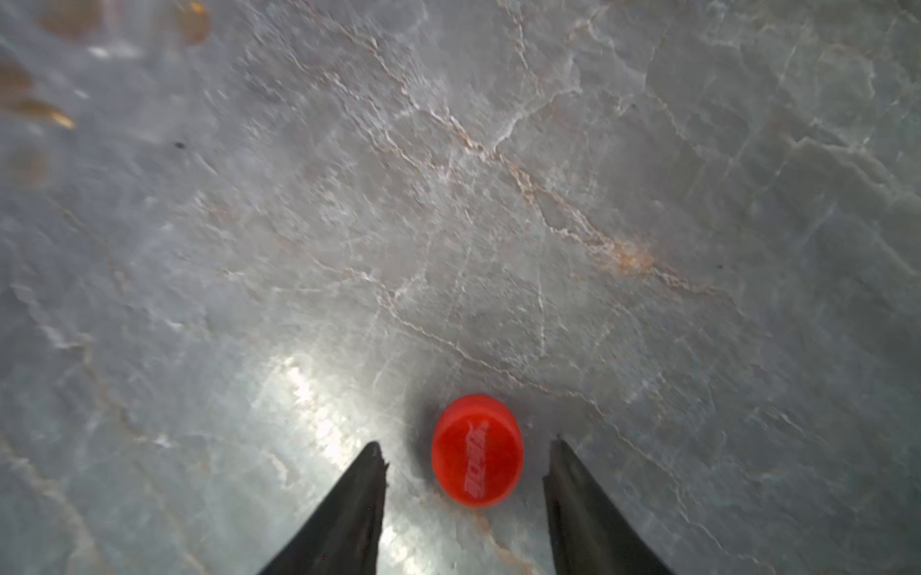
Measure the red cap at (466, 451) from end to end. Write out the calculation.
Actual size ≈ 2.8 cm
Edge pixels: (431, 451), (523, 451)
Size in pixels = 523 - 431 = 92 px
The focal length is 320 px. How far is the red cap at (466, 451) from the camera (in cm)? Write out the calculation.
Depth = focal length · actual size / size in pixels = 320 · 2.8 / 92 = 9.7 cm
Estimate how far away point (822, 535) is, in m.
0.10
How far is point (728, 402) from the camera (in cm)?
10.7
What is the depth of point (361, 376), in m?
0.11
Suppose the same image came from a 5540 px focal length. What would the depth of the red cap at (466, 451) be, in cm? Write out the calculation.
Depth = focal length · actual size / size in pixels = 5540 · 2.8 / 92 = 168.6 cm
